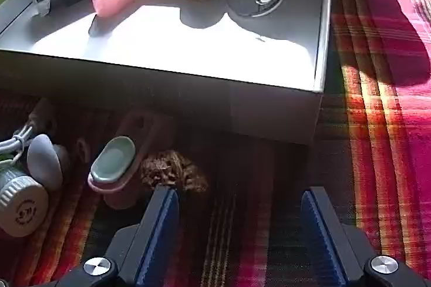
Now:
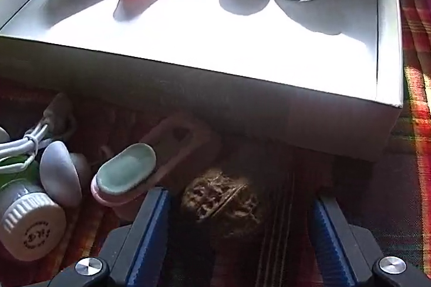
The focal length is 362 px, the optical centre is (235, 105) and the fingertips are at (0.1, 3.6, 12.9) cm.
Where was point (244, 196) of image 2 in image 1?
[194, 173]
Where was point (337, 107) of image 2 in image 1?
[268, 97]
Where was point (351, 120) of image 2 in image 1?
[282, 107]
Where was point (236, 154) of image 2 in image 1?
[189, 139]
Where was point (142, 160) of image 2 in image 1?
[124, 151]
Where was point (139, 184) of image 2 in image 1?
[124, 173]
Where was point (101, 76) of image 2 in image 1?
[80, 81]
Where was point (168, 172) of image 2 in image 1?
[141, 159]
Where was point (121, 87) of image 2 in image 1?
[96, 89]
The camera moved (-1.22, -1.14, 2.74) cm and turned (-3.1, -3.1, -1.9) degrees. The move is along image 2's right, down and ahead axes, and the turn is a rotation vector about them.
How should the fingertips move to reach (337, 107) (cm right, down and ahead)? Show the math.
Match in image 1: (268, 97)
Lens distortion: small
Without the rotation = (268, 97) rotated by (3.1, 3.1, 1.9) degrees = (289, 79)
Shift in x = 289 - 337 = -48 px
Pixels from centre = 289 - 235 = 54 px
Depth = (focal length × move right - pixels from centre × move ahead) / shift = (362 × (-1.22) - 54 × 2.74) / (-48) = (-441.64 - 147.96) / (-48) = -589.6 / (-48) = 12.3 cm
Right of the camera = (x - centre x) × depth / focal length = (337 - 235) × 12.3 / 362 = 3.5 cm
Down from the camera = (y - centre y) × depth / focal length = (107 - 105) × 12.3 / 362 = 0.1 cm
From the fingertips = (right, down, depth) - fingertips = (3.5, 0.1, 12.3) - (0.1, 3.6, 12.9) = (3.4, -3.5, -0.6) cm
Is that point where the fingertips would close? no
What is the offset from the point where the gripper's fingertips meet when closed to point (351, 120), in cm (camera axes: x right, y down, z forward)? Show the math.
Match in image 1: (282, 107)
Lens distortion: small
Without the rotation = (282, 107) rotated by (3.1, 3.1, 1.9) degrees = (302, 89)
Shift in x = 302 - 351 = -49 px
Pixels from centre = 302 - 235 = 67 px
Depth = (focal length × move right - pixels from centre × move ahead) / shift = (362 × (-1.22) - 67 × 2.74) / (-49) = (-441.64 - 183.58) / (-49) = -625.22 / (-49) = 12.8 cm
Right of the camera ≈ 4.3 cm
Down from the camera ≈ 0.5 cm
From the fingertips = (right, down, depth) - fingertips = (4.3, 0.5, 12.8) - (0.1, 3.6, 12.9) = (4.2, -3.1, -0.1) cm
Is that point where the fingertips would close? no
